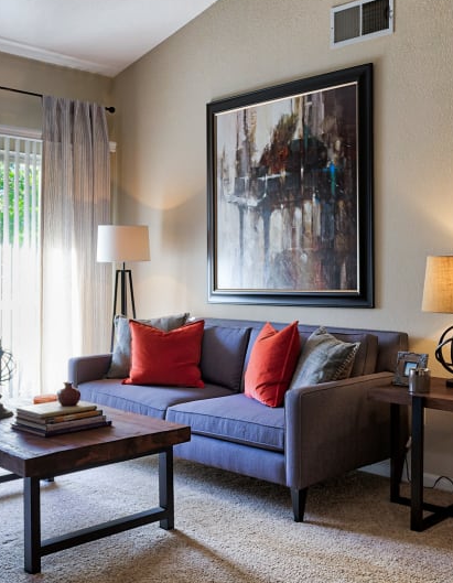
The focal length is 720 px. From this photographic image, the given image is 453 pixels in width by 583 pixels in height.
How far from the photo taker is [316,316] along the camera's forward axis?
14.7 feet

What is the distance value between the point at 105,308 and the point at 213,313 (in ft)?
3.52

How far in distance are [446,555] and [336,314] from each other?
175 cm

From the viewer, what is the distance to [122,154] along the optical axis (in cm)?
606

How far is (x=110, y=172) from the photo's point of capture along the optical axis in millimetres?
6054

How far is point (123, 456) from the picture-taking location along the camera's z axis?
303 centimetres

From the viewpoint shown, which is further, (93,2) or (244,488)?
(93,2)

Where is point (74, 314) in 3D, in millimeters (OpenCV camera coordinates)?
(-1180, 180, 5702)

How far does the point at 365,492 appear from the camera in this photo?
3.76 metres

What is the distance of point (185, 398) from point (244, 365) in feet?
1.71

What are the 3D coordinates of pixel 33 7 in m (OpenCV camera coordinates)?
(-1.29, -1.91, 4.90)

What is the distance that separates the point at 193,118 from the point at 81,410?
9.33 ft

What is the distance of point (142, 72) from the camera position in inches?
229

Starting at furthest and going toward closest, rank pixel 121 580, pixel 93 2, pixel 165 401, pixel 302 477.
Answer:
pixel 93 2
pixel 165 401
pixel 302 477
pixel 121 580

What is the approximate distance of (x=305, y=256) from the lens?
450cm

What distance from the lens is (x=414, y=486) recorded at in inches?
124

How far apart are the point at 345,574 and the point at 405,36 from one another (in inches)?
113

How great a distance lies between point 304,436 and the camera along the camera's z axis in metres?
3.27

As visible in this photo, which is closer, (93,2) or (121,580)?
(121,580)

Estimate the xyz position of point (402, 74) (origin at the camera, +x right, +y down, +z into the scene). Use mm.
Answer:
(995, -1224, 3993)

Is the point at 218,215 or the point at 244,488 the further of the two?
the point at 218,215

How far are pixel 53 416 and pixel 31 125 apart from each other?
312 cm

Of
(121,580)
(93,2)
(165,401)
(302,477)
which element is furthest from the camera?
(93,2)
